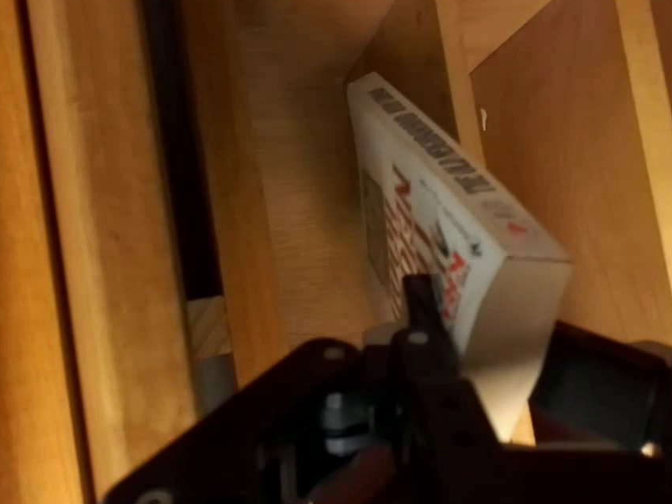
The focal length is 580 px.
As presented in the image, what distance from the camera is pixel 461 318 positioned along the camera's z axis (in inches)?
5.13

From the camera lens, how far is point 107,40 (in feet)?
0.45

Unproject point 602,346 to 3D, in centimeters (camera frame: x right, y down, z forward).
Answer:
(5.7, 2.0, 12.3)

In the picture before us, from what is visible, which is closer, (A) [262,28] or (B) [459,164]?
(B) [459,164]

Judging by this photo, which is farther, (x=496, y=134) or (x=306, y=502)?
(x=496, y=134)

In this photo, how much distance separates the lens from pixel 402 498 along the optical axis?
0.09 meters

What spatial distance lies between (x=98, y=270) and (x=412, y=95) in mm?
169

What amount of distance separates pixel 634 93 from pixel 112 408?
0.23 meters

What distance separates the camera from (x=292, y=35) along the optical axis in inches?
11.00

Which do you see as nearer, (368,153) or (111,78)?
(111,78)

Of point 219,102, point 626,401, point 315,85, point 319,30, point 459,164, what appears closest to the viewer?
point 626,401

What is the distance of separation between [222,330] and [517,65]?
0.745 ft

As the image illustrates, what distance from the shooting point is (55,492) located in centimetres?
15.2

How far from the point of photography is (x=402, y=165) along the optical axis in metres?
0.17

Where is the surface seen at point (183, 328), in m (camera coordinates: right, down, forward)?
(-0.035, 0.018, 0.136)

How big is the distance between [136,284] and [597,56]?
0.747 feet

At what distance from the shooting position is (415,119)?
190 mm

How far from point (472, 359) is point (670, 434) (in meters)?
0.05

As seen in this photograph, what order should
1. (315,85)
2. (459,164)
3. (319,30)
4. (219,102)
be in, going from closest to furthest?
(459,164) → (219,102) → (319,30) → (315,85)

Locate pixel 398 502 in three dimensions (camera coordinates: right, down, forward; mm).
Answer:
(9, 36, 84)

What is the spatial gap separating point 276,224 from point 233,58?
0.15m

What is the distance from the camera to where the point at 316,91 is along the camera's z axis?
13.66 inches

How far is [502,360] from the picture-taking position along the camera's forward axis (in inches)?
5.08
